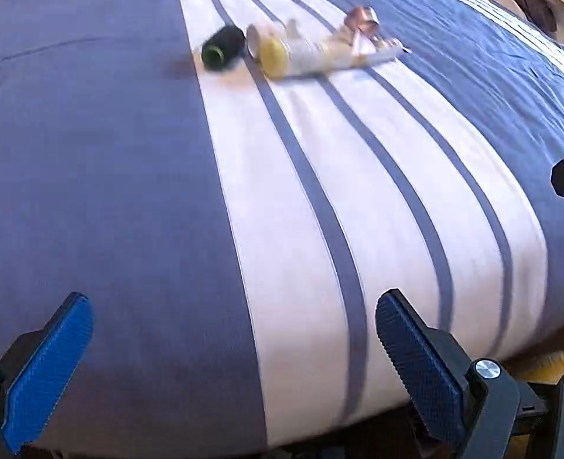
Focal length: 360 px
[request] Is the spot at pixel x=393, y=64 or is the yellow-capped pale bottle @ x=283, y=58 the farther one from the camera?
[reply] The spot at pixel x=393, y=64
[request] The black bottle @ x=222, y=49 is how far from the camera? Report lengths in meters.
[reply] Roughly 0.257 m
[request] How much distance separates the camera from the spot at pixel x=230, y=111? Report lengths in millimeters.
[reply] Roughly 232 mm
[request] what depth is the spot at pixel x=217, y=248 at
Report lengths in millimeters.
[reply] Roughly 165 mm
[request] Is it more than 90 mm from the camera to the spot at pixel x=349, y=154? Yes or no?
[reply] Yes
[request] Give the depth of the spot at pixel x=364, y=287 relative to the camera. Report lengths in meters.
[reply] Roughly 0.165 m
